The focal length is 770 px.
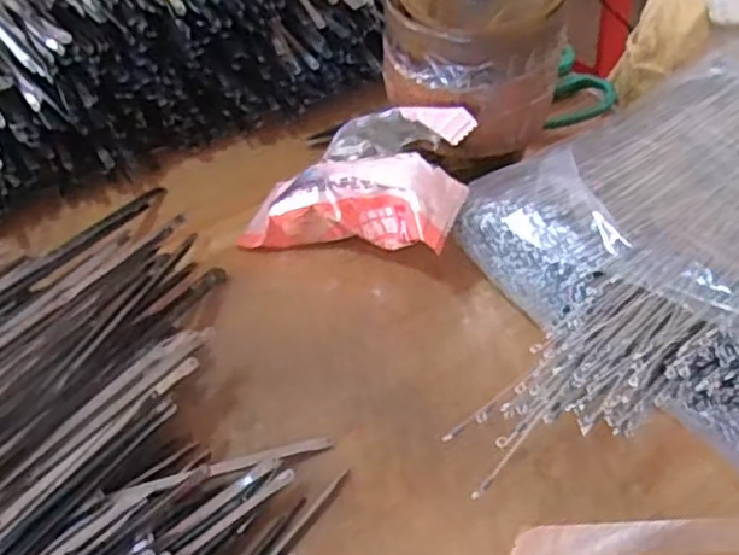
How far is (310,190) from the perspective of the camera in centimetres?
38.2

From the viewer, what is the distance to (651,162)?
34.1 centimetres

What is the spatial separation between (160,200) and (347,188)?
0.400 ft

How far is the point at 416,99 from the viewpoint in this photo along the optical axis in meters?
0.37

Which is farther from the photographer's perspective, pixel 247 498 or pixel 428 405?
pixel 428 405

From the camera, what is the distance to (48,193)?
0.44m

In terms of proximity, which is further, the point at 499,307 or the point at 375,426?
the point at 499,307

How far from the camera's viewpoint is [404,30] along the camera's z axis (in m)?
0.36

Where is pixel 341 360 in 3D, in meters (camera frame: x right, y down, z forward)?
(-0.013, 0.038, 0.357)

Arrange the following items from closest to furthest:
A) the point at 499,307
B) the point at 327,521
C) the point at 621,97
the point at 327,521, the point at 499,307, the point at 621,97

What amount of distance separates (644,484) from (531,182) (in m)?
0.13

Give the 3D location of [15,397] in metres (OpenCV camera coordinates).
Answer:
(-0.129, 0.044, 0.280)

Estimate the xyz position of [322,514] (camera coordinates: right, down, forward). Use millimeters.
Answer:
(-19, 94, 306)

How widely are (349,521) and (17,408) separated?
5.16 inches

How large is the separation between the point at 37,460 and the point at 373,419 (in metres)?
0.13

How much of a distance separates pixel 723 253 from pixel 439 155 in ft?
0.51

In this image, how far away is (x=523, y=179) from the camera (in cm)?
34.5

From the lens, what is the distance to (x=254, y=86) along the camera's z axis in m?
0.44

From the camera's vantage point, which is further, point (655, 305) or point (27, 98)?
point (27, 98)

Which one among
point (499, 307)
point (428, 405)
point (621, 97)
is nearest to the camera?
point (428, 405)

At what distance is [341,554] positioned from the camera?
0.969ft

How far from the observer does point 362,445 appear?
12.80 inches

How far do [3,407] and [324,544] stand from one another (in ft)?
0.42
